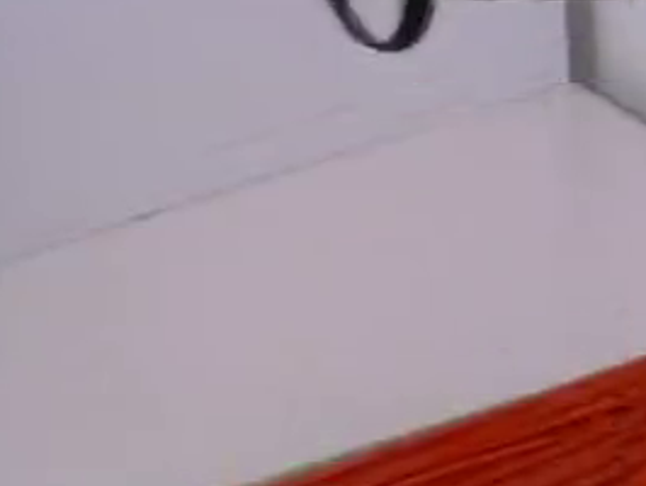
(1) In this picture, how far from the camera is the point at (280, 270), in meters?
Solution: ~0.750 m
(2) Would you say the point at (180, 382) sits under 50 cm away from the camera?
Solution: nope
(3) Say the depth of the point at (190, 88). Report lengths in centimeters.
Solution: ~84.4 cm
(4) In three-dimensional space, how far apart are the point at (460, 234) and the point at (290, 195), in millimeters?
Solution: ~181 mm
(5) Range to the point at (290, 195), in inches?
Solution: ~33.9 in
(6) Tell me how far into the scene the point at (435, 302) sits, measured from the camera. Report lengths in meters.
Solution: ~0.672 m
